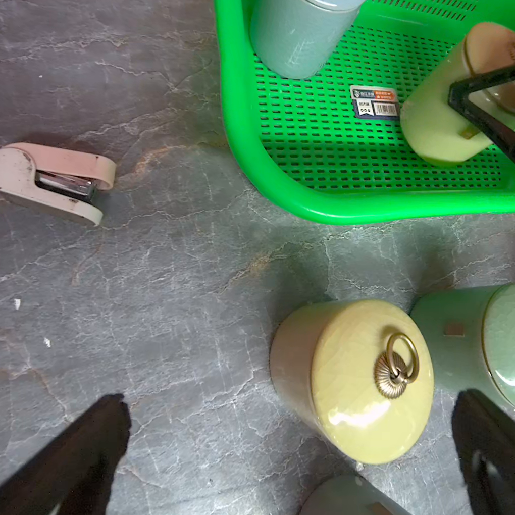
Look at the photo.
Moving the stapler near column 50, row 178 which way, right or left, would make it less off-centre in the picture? Right.
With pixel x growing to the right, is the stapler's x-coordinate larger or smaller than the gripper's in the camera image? Smaller.
